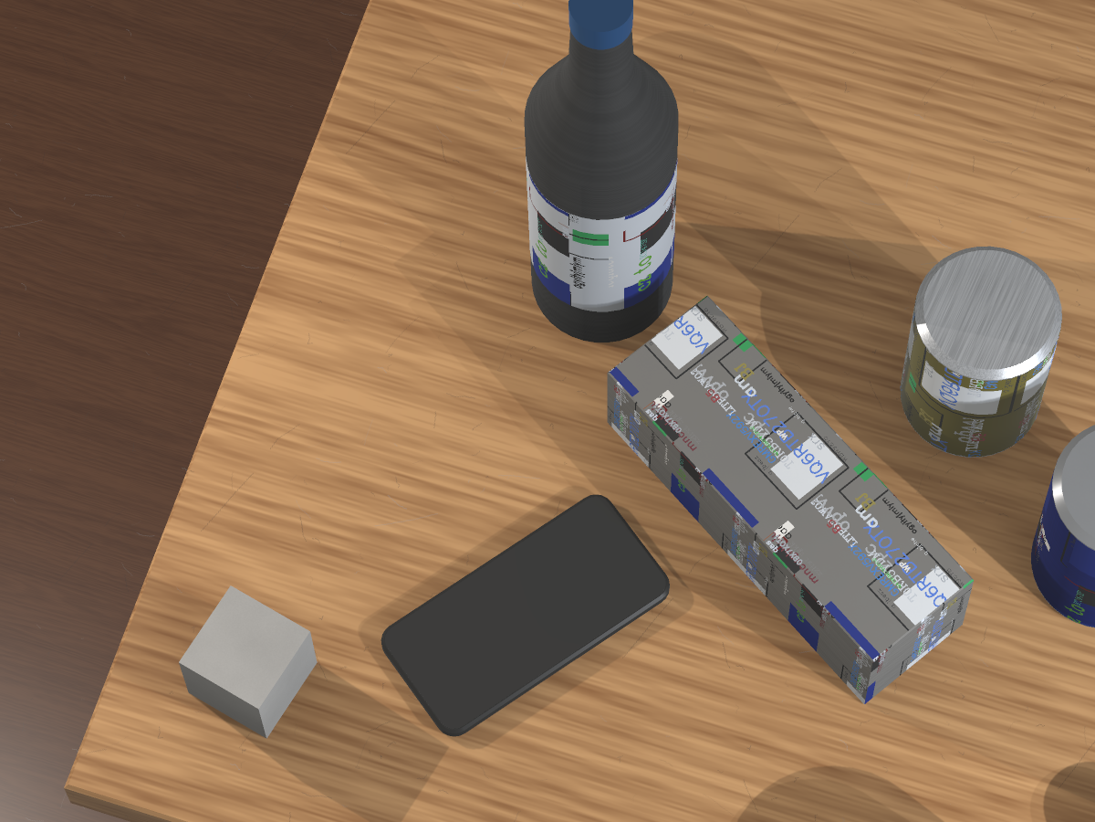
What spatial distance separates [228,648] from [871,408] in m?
0.366

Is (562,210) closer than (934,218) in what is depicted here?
Yes

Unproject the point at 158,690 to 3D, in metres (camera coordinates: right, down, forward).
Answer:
(-0.200, 0.143, 1.919)

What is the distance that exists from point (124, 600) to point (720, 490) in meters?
0.814

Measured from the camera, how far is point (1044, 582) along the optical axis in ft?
6.277

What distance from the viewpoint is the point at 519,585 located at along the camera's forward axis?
1.930 m

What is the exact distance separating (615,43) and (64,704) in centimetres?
98.2

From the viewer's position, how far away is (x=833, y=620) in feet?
6.098

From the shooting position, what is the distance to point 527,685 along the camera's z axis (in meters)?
1.909

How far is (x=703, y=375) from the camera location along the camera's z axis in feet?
6.264

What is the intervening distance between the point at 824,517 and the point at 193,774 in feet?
1.135

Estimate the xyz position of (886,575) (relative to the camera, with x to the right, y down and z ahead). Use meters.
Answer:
(0.169, 0.082, 1.865)

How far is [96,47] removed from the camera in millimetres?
2768

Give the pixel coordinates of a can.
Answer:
[979, 351]

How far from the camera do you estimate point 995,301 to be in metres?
1.876

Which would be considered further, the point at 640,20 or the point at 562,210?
the point at 640,20

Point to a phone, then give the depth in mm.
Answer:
[525,615], 1923 mm

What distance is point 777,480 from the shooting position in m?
1.886
